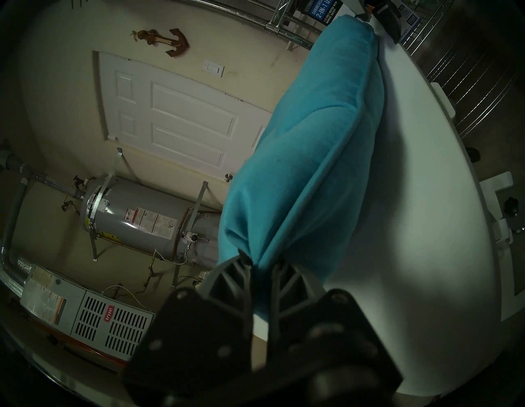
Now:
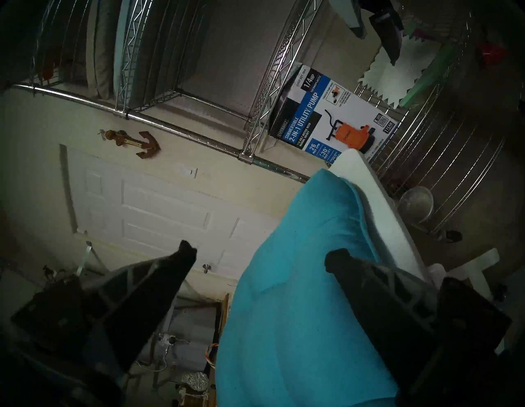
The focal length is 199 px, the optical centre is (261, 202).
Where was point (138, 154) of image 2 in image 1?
[167, 52]
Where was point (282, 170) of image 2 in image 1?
[307, 44]
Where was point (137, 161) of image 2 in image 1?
[167, 60]
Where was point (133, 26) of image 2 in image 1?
out of view
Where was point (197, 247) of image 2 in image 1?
[221, 156]
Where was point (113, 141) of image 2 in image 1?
[144, 41]
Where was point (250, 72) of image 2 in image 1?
out of view
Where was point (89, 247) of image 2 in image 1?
[119, 153]
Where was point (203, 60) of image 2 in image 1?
out of view
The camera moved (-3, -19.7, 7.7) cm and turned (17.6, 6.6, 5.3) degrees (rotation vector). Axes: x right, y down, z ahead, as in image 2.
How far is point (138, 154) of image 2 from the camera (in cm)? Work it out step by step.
Same point in image 1: (167, 52)
Lens distortion: too large to triangulate
Depth ≈ 105.1 cm
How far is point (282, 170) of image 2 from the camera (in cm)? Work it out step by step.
Same point in image 1: (307, 44)
Lens distortion: too large to triangulate
Depth ≈ 57.9 cm
